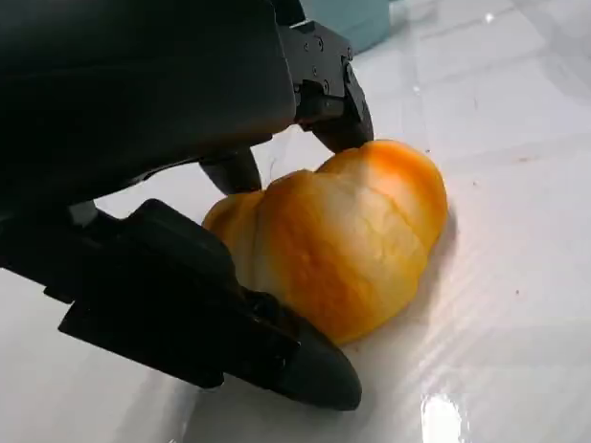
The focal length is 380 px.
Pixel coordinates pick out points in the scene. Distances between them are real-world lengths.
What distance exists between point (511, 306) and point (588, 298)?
0.022 m

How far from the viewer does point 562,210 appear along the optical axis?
0.467 ft

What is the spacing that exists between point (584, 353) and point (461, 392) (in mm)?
37

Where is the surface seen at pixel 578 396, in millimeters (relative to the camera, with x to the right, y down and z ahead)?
(77, 48, 100)

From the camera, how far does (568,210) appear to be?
14.1cm

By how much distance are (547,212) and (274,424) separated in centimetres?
13.0

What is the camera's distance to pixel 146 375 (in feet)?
0.563

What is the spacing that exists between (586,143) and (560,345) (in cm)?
9.9

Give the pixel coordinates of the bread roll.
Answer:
[347,234]

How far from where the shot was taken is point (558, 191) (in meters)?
0.149

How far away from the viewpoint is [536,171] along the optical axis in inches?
6.31

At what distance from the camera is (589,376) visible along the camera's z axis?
0.335ft

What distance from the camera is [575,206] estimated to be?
0.464 ft

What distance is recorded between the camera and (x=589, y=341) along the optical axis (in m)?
0.108

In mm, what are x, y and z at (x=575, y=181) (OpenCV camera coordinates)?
(113, -16, 149)

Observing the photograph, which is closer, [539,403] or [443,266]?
[539,403]
